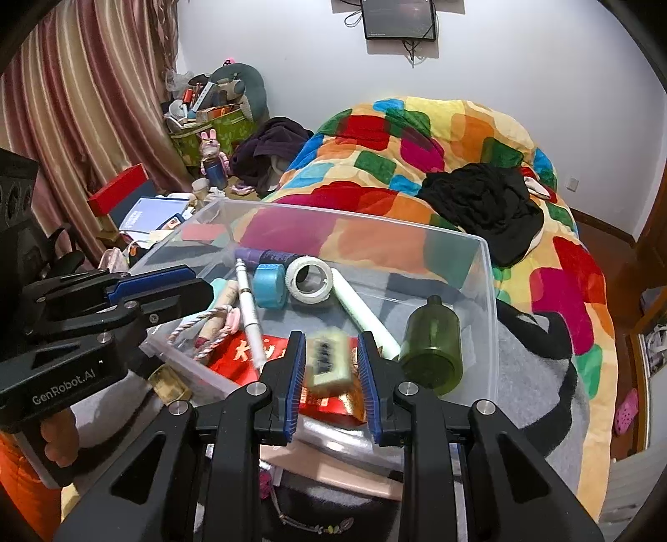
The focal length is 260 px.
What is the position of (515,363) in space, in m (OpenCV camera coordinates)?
(0.150, 0.069, 0.156)

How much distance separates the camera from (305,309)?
0.746 ft

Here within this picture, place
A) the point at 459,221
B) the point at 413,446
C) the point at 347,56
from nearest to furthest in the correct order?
the point at 413,446
the point at 459,221
the point at 347,56

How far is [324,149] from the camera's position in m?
0.67

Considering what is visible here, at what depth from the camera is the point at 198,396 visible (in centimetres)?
16.6

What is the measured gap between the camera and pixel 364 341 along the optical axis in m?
0.11

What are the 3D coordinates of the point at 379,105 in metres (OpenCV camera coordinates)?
(0.163, -0.546, 0.678)

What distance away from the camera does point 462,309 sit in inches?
7.23

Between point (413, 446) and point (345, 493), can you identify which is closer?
point (413, 446)

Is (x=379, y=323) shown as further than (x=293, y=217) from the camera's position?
No

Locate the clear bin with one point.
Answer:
(334, 213)

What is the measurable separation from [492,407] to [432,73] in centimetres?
165.8

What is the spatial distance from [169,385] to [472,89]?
1.74 metres

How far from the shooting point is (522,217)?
44.9 cm

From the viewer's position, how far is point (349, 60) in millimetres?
1150

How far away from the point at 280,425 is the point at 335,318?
0.15 meters

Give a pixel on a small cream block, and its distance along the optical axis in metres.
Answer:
(329, 363), 0.136 metres

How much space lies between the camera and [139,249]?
57.4cm

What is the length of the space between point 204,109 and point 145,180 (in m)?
0.84

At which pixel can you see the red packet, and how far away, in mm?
[242, 355], 187 mm
